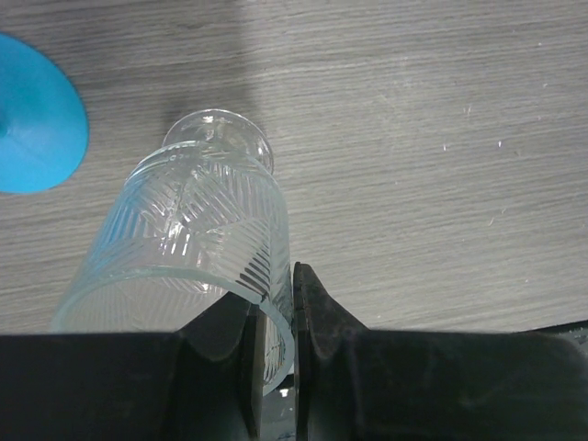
**Question:** between the spot at pixel (238, 245) and the spot at pixel (197, 50) which is further from camera
**Answer:** the spot at pixel (197, 50)

**Question:** the depth at the spot at pixel (177, 311)? Round it. Don't use digits.
**Answer:** fourteen centimetres

**Question:** Is the spot at pixel (46, 103) in excess of 40 centimetres from the lens?
**Answer:** no

**Question:** So how far away from us is the spot at pixel (387, 214) in this picture? Round it. Don't use digits.
**Answer:** twenty-four centimetres

**Question:** how about the spot at pixel (310, 65), is it farther than 30 centimetres from the camera
**Answer:** no

**Question:** I'd like the distance from the camera to the spot at pixel (0, 272). Round it. Don't use digits.
**Answer:** twenty-two centimetres

